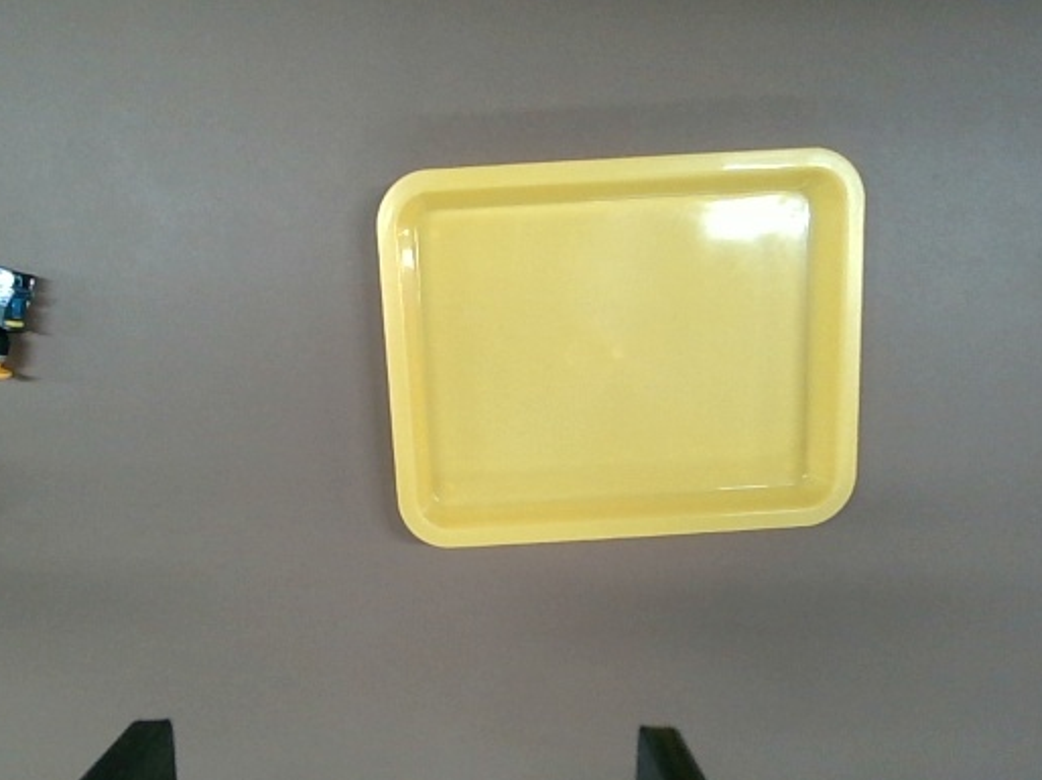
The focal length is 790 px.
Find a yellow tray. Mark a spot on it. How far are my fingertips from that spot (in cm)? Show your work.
Where the fingertips would meet: at (414, 742), depth ≈ 16.4 cm
Yellow tray: at (624, 340), depth ≈ 57.4 cm
Ahead = object depth − fingertip depth = 57.4 − 16.4 = 41.0 cm
Right of the fingertips ≈ 12.6 cm
Down from the fingertips ≈ -14.4 cm
Total distance = √(ahead² + right² + down²) = √(41.0² + 12.6² + (-14.4)²) = 45.2 cm
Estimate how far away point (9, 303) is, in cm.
54.4
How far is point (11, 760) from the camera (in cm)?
63.1
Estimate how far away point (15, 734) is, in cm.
62.7
